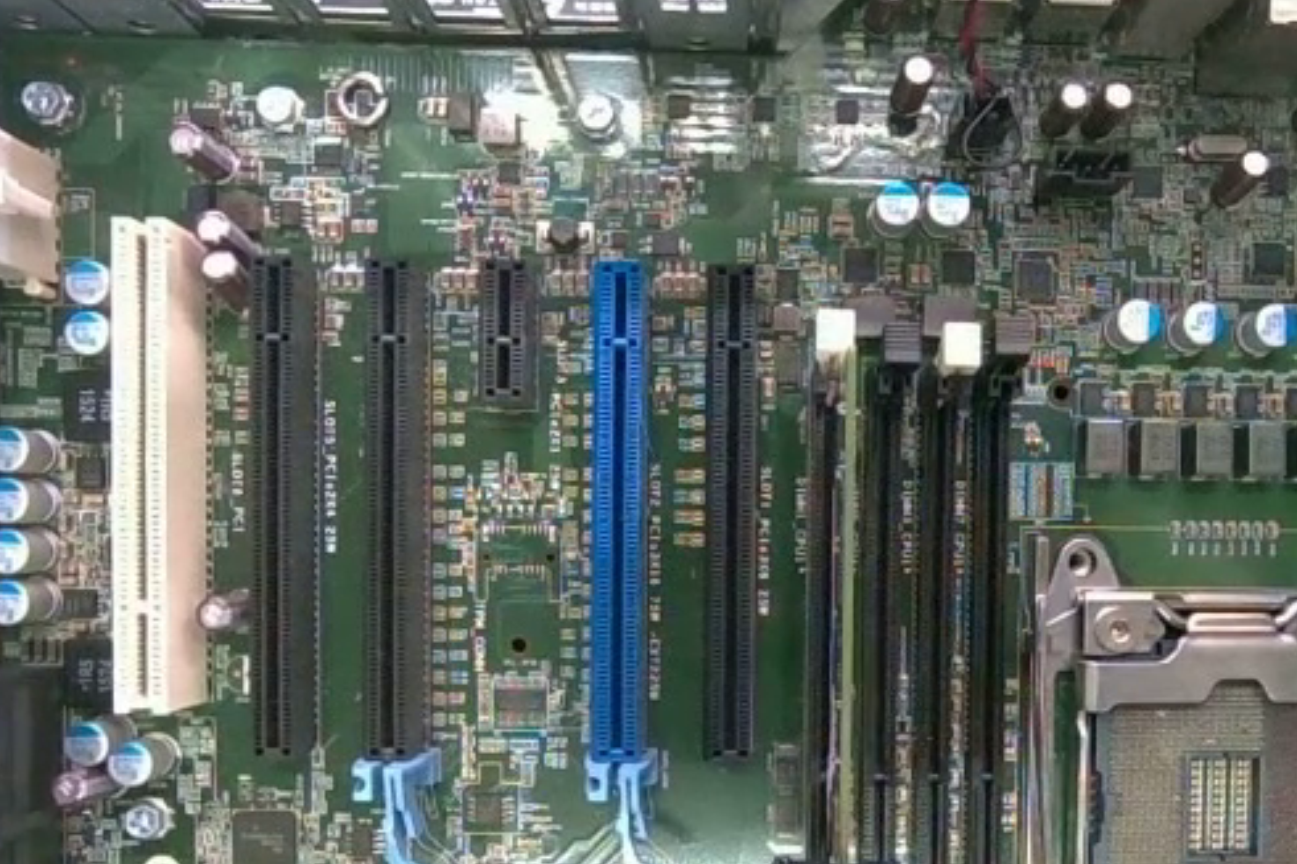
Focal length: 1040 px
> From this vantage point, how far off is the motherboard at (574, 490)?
0.198 meters
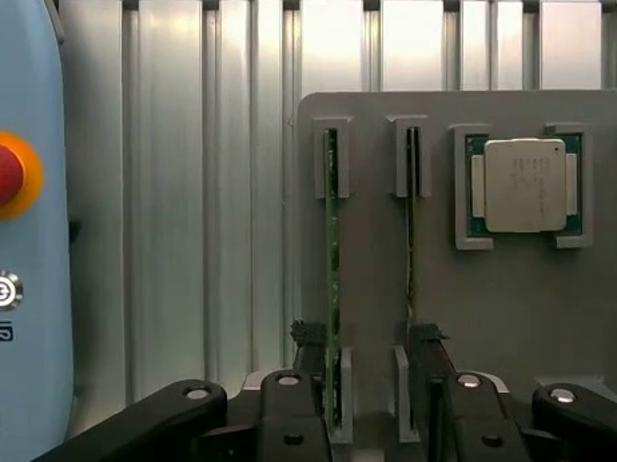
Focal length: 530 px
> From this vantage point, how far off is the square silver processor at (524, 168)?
0.241 meters
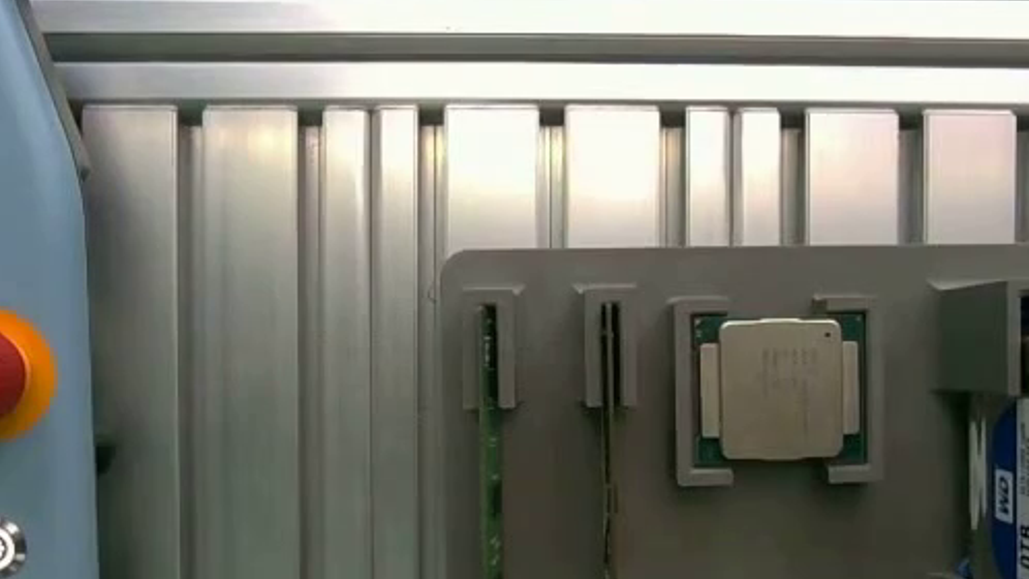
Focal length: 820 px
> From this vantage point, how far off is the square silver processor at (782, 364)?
0.249 meters
